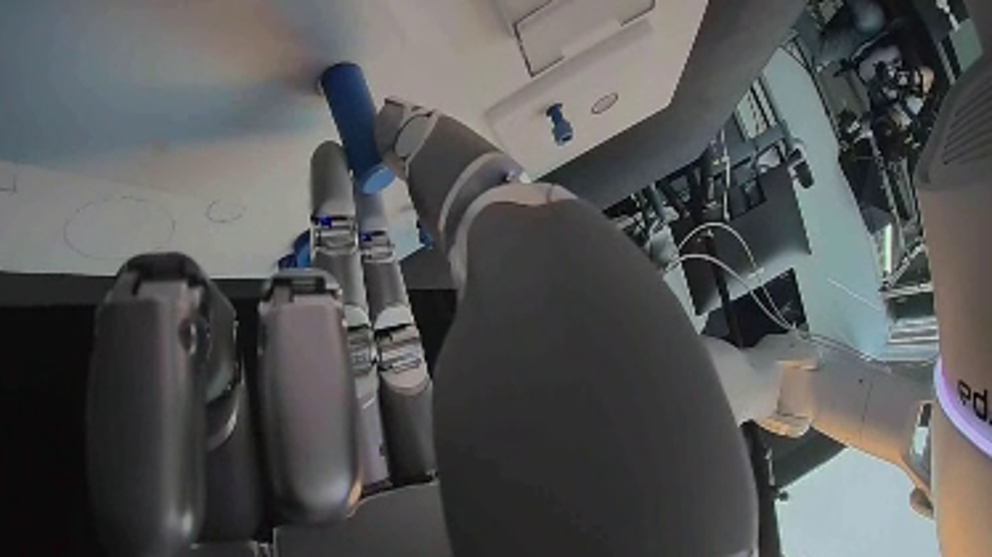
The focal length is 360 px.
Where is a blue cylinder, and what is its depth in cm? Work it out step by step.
Location: (351, 102)
Opposite edges: (337, 64), (381, 189)
Size in pixels = √((381 - 337)² + (189 - 64)²) = 133 px
True size ≈ 4.3 cm
Depth = focal length · true size / size in pixels = 360 · 4.3 / 133 = 11.6 cm
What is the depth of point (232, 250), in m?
0.22
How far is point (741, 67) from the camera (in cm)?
28.6
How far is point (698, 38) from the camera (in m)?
0.21
